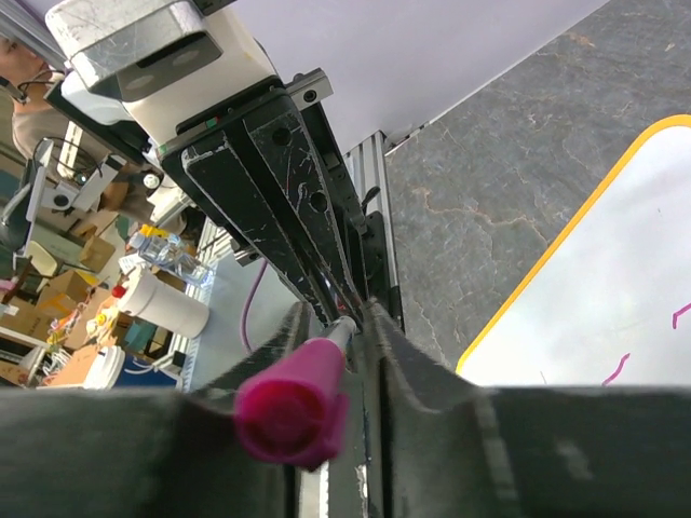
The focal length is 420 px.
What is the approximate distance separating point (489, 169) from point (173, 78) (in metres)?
0.46

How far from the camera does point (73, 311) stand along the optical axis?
10.918 feet

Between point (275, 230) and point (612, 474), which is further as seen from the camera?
point (275, 230)

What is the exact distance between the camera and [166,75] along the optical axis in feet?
0.49

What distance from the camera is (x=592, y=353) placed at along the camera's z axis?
24.5cm

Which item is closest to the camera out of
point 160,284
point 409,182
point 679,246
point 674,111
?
point 679,246

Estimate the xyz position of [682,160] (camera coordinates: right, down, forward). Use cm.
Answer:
(16.7, -4.9, 20.5)

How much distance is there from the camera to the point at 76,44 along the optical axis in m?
0.12

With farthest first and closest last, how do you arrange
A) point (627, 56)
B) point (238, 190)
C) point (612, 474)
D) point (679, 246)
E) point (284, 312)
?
point (284, 312) → point (627, 56) → point (679, 246) → point (238, 190) → point (612, 474)

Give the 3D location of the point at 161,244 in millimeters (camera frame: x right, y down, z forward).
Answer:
(-382, -32, 881)

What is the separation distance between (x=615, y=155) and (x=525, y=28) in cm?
32.5

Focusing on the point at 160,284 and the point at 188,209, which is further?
the point at 188,209

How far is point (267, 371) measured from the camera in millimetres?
65

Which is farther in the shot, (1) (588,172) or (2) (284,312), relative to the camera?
(2) (284,312)

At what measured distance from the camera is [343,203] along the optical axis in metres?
0.23

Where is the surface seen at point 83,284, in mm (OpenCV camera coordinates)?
(-2242, 213, 3610)

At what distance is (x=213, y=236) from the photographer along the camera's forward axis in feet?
3.53

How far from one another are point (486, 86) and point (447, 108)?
0.11 m

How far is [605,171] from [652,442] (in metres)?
0.48

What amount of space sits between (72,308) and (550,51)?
392.2 cm

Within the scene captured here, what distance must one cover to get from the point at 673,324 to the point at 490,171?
36.9 cm

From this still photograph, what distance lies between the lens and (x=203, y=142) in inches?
6.51

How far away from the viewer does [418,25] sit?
640 millimetres
